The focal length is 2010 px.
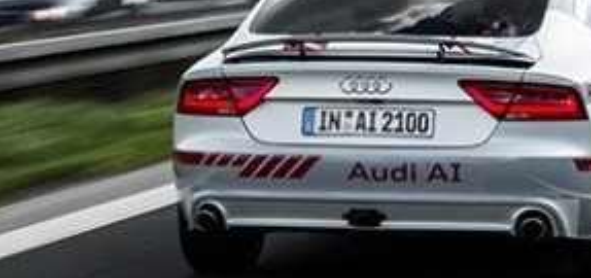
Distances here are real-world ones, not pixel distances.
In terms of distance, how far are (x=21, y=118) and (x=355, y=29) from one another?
19.4 ft

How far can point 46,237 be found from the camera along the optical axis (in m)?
8.52

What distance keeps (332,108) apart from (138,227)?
87.2 inches

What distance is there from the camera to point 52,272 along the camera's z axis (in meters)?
7.60

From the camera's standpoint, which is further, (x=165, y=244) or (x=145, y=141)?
(x=145, y=141)

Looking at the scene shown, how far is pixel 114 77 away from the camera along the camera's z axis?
1481 cm

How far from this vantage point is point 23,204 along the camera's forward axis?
32.0ft

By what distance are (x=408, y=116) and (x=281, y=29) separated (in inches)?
33.3

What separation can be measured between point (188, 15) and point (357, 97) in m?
18.1

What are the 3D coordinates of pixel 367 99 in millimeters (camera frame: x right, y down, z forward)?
(243, -132, 6811)

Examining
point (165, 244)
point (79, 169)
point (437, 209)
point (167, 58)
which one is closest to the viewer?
point (437, 209)

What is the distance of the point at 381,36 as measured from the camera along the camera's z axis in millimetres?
7042

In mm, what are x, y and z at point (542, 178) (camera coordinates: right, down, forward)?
(838, 134, 6803)

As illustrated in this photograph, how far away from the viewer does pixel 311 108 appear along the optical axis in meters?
6.89

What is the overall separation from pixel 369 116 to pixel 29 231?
2.38 metres

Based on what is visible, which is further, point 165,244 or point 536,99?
point 165,244

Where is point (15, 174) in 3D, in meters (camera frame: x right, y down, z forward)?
(-1.48, 0.18, 10.81)

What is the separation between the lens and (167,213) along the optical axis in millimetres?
9320

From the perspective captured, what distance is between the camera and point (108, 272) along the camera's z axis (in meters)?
7.61

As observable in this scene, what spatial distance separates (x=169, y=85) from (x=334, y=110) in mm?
8879

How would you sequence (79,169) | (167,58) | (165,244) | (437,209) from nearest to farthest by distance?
(437,209) → (165,244) → (79,169) → (167,58)

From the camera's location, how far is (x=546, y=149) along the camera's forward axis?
6.81 metres

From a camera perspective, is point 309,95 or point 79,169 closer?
point 309,95
